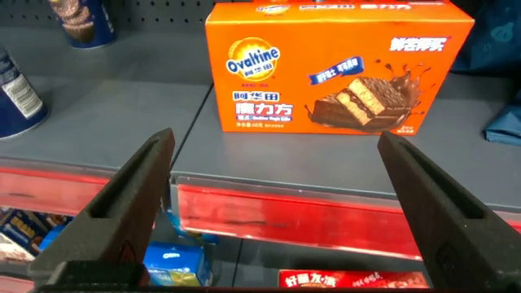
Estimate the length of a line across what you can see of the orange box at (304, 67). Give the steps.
Physical size ≈ 19.8 cm
Endpoints: (212, 67), (448, 67)
Apparent size = 448 - 212 = 236 px
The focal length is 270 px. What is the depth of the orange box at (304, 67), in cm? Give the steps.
Distance = focal length × physical size / apparent size = 270 × 19.8 / 236 = 22.7 cm
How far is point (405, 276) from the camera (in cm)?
48.9
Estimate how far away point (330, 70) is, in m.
0.227
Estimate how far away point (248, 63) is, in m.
0.229
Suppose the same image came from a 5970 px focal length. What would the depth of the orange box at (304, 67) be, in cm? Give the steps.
Distance = focal length × physical size / apparent size = 5970 × 19.8 / 236 = 500.9 cm
